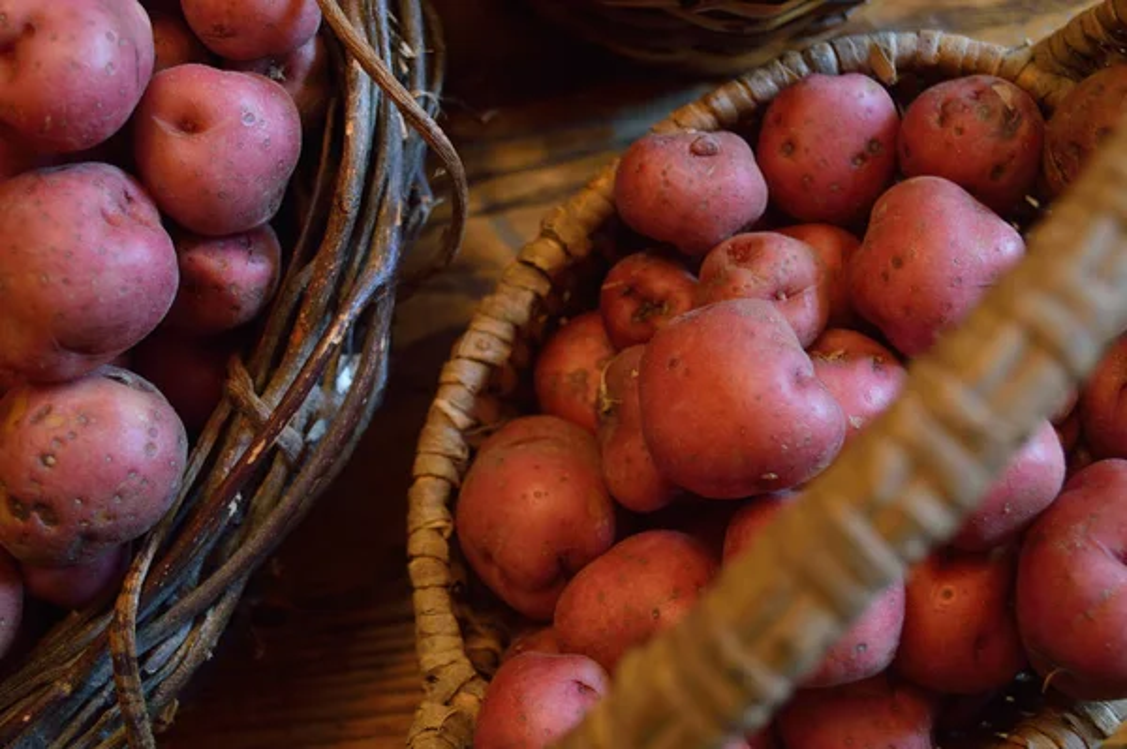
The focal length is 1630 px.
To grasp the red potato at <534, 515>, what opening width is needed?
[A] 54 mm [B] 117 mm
[A]
